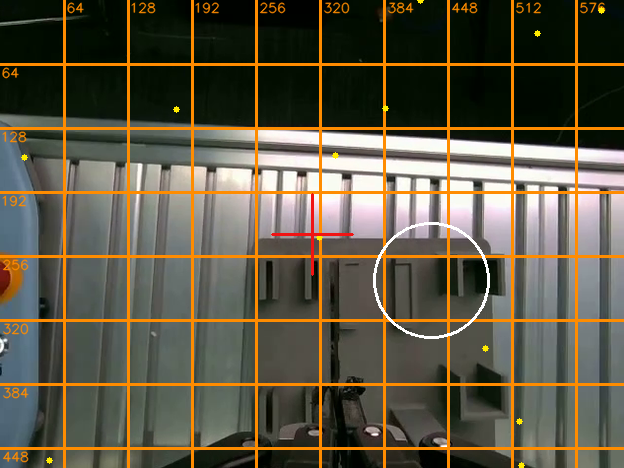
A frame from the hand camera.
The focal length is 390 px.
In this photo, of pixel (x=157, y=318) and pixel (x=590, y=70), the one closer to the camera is pixel (x=157, y=318).
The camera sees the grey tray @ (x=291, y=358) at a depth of 33 cm.
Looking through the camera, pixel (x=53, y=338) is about 32 cm away.
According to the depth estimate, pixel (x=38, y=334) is 29 cm from the camera.
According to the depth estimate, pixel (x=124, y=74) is 116 cm from the camera.
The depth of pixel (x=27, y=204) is 29 cm.
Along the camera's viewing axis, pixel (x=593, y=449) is 34 cm out.
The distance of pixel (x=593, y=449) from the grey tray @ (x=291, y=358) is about 28 cm.
